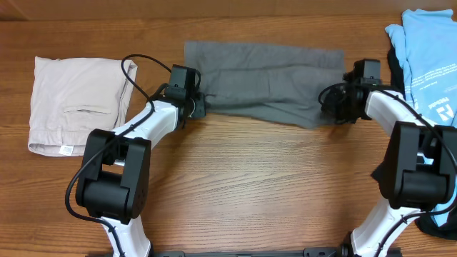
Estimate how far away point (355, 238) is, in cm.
67.6
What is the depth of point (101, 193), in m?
0.484
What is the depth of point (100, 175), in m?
0.500
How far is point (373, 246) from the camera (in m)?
0.630
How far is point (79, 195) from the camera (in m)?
0.486
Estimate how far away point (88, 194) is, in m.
0.485
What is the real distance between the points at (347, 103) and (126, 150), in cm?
55.3
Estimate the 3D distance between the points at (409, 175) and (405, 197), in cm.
3.4
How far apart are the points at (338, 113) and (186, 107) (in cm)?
41.8
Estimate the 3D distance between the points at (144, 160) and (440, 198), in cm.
45.3
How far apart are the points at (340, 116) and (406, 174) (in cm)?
38.9
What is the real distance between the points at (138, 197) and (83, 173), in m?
0.090
